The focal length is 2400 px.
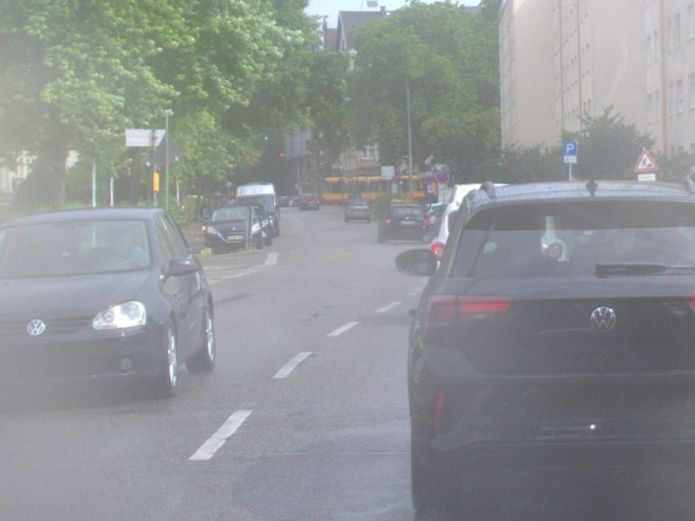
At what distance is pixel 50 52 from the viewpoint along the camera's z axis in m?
61.4

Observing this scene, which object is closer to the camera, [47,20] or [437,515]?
[437,515]

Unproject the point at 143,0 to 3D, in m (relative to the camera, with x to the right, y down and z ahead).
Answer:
(-5.07, -6.42, 59.74)

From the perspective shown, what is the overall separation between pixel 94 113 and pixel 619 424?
4943 centimetres

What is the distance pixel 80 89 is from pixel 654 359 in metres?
49.5

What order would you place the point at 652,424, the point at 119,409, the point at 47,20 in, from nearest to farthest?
the point at 652,424 < the point at 119,409 < the point at 47,20

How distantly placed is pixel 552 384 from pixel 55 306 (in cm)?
812

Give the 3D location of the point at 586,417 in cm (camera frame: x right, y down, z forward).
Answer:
(102, 67, 1026)

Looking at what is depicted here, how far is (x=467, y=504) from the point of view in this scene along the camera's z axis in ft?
34.1

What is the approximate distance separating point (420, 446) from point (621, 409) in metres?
0.90

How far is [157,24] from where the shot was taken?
60.0m

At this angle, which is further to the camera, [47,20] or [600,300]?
[47,20]

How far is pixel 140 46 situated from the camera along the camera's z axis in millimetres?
60057

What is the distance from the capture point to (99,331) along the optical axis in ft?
58.8

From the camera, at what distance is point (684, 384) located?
10287 millimetres

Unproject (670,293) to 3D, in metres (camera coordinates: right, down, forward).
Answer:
(1.41, 0.14, 10.43)

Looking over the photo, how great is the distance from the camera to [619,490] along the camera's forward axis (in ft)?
33.9

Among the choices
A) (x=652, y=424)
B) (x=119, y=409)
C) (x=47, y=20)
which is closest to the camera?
(x=652, y=424)

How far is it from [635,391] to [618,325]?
0.32m

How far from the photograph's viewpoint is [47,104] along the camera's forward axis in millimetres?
60668

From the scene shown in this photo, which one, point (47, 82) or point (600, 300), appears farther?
point (47, 82)

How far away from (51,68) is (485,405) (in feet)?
169

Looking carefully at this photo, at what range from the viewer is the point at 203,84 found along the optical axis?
62035 mm
